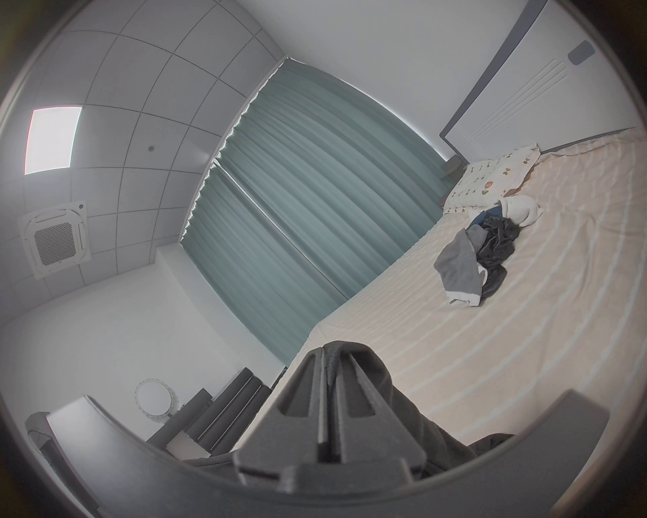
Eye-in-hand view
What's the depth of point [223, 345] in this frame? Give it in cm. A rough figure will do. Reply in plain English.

That's 218 centimetres.

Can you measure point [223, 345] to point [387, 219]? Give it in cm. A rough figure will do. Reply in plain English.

~269 centimetres

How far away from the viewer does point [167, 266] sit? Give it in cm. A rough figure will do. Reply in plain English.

Maybe 224 centimetres.

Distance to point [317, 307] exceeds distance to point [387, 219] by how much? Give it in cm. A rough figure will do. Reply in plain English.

Roughly 46 centimetres.

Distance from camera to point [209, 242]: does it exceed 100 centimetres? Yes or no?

Yes

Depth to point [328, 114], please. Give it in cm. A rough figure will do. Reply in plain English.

About 150 centimetres from the camera.

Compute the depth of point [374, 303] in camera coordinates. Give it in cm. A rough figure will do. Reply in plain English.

101 centimetres, roughly.

